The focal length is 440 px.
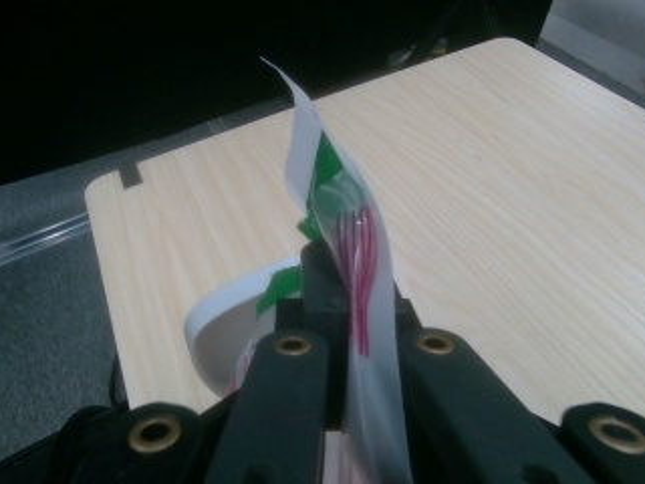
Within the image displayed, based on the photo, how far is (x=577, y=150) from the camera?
46.5 centimetres

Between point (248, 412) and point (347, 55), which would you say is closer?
point (248, 412)

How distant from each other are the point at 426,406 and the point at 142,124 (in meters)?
1.17

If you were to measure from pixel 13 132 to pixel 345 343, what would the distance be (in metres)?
1.19

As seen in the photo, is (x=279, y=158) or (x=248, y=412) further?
(x=279, y=158)

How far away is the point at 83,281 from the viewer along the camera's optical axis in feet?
3.60

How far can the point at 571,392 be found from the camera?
0.31 meters

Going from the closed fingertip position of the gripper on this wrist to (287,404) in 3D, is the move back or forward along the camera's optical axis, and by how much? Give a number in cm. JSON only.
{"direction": "back", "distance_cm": 5.3}

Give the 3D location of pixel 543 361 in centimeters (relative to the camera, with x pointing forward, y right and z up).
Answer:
(32.7, 16.0, -8.7)

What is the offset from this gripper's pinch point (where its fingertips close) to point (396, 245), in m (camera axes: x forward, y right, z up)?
(0.285, 0.063, 0.004)

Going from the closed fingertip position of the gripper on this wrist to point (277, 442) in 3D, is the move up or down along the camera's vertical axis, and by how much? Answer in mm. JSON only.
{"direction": "down", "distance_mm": 18}

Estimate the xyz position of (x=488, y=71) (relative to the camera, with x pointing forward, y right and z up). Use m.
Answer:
(0.564, 0.209, 0.215)

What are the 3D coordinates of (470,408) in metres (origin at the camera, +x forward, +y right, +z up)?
(0.060, 0.020, -0.022)

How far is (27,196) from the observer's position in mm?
1304

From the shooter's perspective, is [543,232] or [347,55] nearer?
[543,232]

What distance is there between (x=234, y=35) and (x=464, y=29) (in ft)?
2.30

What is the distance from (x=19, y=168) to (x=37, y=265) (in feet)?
0.86

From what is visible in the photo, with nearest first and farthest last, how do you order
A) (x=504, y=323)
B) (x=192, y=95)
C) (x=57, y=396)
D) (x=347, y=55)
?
(x=504, y=323)
(x=57, y=396)
(x=192, y=95)
(x=347, y=55)

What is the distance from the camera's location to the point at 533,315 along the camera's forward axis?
0.35 m

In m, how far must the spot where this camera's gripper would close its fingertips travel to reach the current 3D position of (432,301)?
0.27

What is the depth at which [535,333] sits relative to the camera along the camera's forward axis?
1.119 feet

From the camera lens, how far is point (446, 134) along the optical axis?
490mm

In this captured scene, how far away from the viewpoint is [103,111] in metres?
1.02

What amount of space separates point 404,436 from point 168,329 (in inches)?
12.57

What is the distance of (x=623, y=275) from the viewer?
14.58 inches

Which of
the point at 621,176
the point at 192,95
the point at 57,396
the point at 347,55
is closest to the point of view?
the point at 621,176

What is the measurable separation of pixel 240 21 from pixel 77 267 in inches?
29.61
